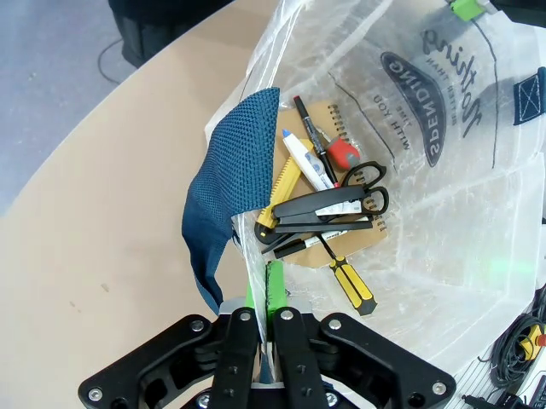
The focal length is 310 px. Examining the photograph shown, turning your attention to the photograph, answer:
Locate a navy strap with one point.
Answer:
[223,192]

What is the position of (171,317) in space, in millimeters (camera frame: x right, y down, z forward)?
(-122, 136, 367)

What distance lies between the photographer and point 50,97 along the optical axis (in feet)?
3.504

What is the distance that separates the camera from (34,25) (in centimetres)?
106.6

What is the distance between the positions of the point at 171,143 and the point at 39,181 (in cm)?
19.9

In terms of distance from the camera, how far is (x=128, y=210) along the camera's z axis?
1.220 feet

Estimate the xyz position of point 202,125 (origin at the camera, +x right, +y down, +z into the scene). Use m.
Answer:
(-0.086, -0.116, 0.403)

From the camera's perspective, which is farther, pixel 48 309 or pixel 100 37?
pixel 100 37

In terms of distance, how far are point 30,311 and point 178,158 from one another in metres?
0.305

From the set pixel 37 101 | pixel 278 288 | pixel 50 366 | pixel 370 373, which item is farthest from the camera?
pixel 37 101

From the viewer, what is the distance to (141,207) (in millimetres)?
376

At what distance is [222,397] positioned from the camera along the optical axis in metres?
0.070

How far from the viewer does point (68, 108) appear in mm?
1091

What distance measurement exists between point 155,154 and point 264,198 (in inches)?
12.66

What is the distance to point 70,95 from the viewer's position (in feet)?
3.594

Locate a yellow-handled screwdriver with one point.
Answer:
(351, 286)

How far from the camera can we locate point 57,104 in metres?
1.076

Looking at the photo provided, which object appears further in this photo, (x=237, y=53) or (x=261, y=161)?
(x=237, y=53)

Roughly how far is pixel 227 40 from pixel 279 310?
17.17 inches
